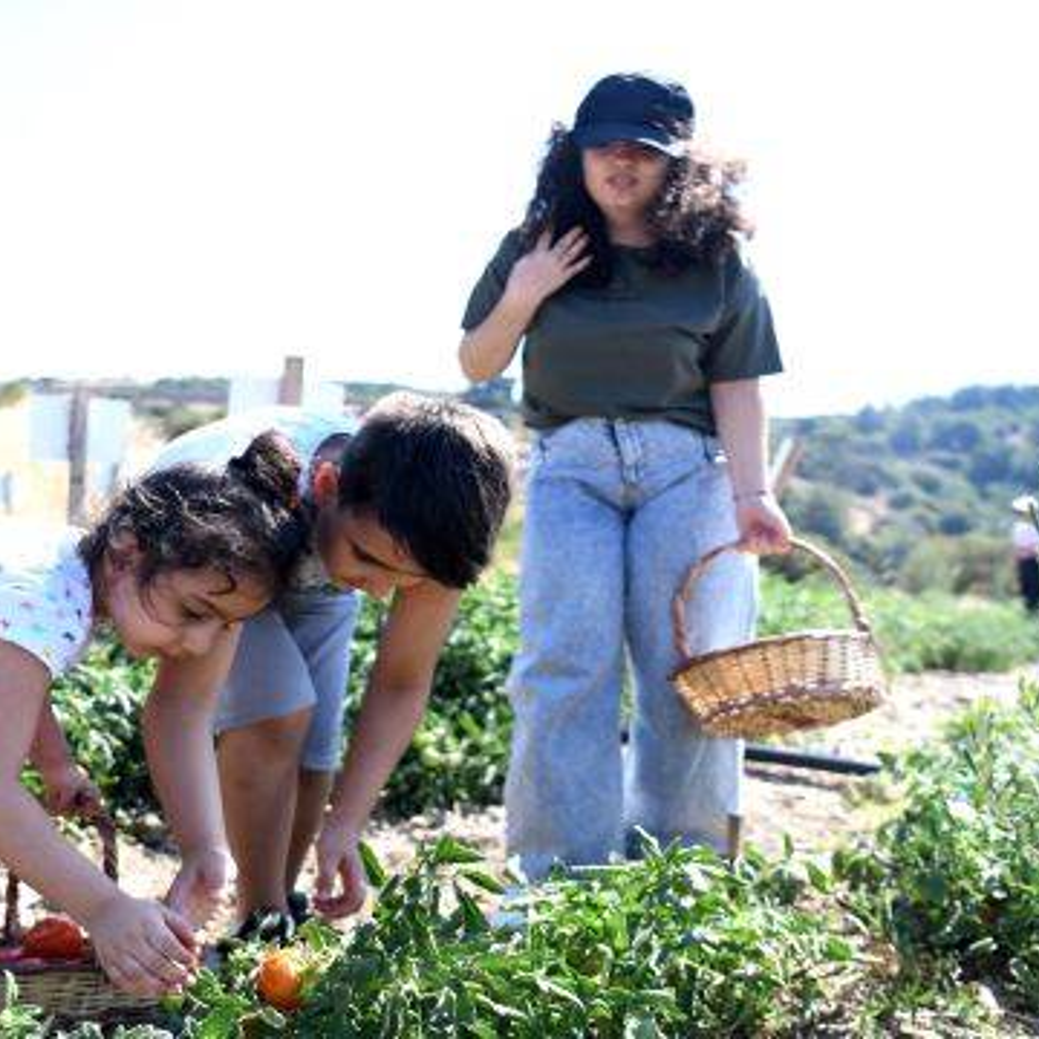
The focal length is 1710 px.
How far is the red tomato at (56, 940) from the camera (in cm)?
235.4
